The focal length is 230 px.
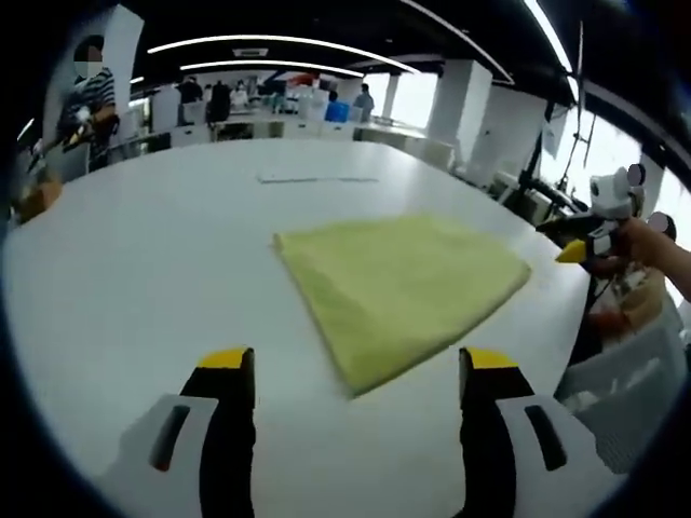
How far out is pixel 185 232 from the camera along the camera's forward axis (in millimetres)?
264

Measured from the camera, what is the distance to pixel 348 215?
37.4 centimetres

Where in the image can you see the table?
[130, 270]

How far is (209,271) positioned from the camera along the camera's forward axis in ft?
0.72

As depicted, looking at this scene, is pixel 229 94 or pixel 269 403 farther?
pixel 229 94

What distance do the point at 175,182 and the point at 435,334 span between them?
23.15 inches

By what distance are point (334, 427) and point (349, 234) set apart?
24.2 cm

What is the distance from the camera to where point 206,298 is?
0.19 meters

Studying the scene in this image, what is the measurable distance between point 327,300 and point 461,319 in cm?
15.0

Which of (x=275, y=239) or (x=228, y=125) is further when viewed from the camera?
(x=228, y=125)

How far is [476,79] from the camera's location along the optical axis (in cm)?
275.2

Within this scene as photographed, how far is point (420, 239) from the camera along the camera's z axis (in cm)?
34.4

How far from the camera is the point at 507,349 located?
0.656 feet

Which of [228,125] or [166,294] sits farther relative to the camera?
[228,125]

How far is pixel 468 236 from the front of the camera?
38.3cm

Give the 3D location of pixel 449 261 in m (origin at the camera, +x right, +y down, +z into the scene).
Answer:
(0.135, 0.011, 0.308)

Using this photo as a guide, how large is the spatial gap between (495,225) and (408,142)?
108.80 inches

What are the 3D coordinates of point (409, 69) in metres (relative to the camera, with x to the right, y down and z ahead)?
(1.334, -4.517, 4.126)
